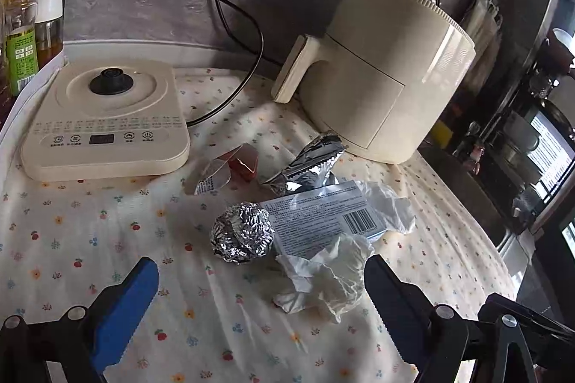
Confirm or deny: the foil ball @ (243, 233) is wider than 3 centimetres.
Yes
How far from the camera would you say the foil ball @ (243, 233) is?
18.0 centimetres
